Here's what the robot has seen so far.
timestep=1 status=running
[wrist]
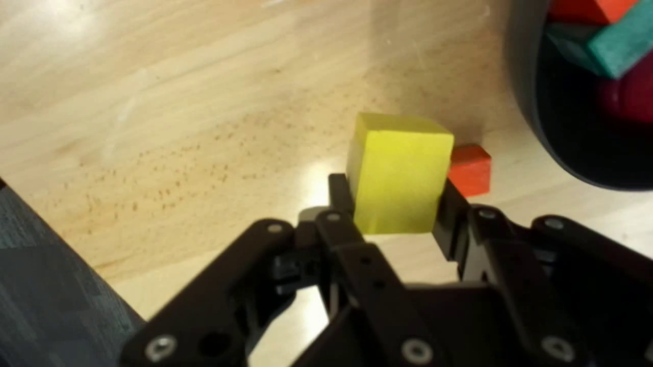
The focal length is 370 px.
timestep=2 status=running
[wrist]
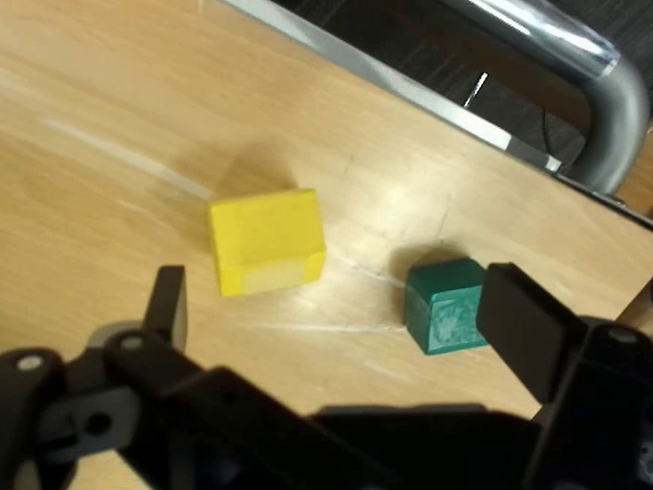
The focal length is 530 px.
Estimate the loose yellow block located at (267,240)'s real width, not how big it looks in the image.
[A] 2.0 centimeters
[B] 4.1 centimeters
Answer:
B
